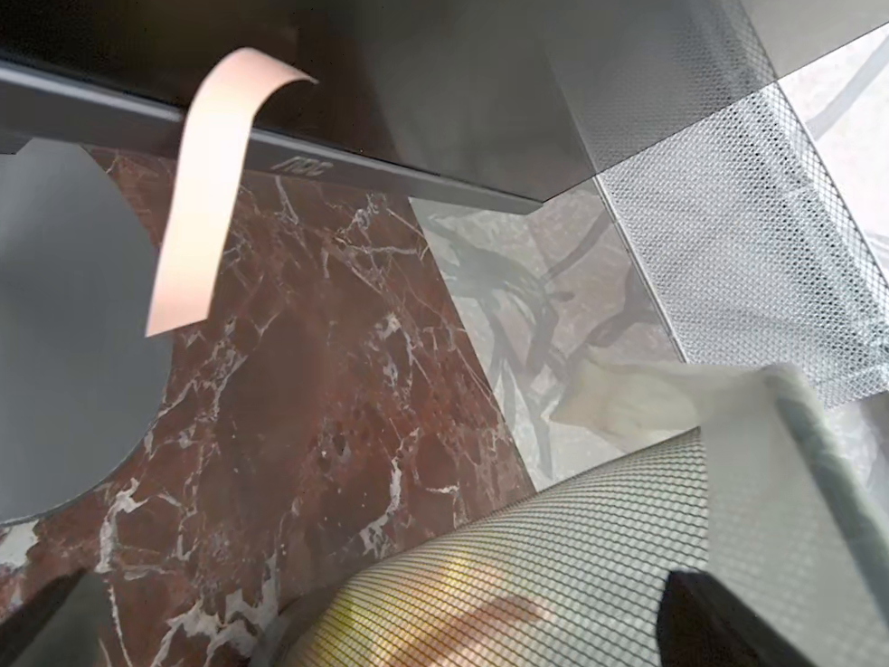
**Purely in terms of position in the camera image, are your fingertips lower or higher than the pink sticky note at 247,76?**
lower

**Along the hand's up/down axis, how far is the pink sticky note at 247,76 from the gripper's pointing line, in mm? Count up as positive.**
62

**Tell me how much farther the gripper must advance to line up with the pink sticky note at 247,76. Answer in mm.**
70

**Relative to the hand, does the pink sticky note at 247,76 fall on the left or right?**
left

